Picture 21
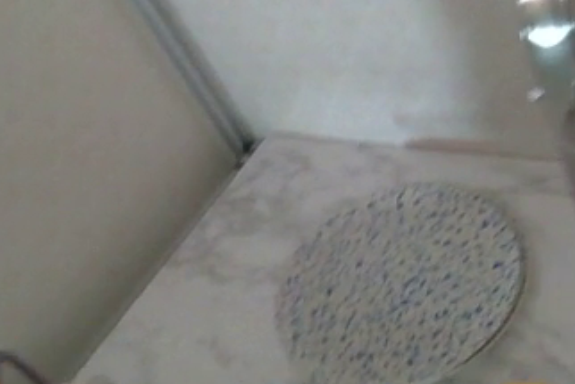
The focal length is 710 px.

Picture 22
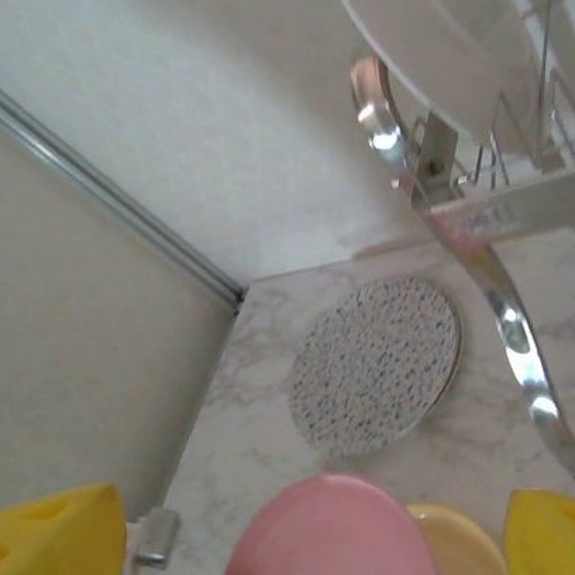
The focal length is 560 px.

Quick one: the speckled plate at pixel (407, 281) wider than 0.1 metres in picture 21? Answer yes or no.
yes
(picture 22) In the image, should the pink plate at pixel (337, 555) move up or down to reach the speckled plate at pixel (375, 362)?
up
